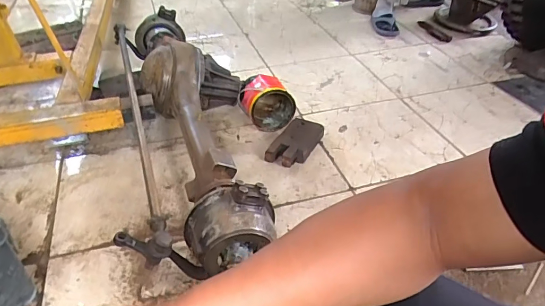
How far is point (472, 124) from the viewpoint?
1.227 metres

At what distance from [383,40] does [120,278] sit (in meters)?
1.263

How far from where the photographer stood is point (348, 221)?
1.039 feet

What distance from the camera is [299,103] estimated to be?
1.396 metres

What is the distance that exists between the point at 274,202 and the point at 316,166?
0.172 meters

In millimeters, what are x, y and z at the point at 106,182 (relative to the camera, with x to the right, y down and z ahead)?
(-479, 86, 1134)

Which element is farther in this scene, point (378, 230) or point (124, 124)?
point (124, 124)

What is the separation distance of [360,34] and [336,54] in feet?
0.525

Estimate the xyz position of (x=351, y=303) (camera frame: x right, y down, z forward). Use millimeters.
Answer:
(61, 117, 311)

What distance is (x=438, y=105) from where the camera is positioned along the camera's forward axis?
4.270ft

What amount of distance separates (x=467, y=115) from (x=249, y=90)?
674 millimetres

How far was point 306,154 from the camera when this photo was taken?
115.9cm

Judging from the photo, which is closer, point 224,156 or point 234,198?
point 234,198

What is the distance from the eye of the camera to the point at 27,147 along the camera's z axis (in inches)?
47.28

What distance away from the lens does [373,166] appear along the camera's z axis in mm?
1171

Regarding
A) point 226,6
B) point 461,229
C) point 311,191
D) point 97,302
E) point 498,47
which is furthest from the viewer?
point 226,6

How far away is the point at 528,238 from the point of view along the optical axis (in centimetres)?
25.6

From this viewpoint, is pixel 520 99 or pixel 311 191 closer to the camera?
pixel 311 191

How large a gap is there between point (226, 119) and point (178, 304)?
3.752ft

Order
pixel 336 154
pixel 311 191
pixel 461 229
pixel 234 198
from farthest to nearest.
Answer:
pixel 336 154, pixel 311 191, pixel 234 198, pixel 461 229

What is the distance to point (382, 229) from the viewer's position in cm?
30.6

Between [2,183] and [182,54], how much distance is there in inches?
24.69

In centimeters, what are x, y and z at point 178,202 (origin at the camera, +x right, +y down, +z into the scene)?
(-25.8, 13.5, 108.3)
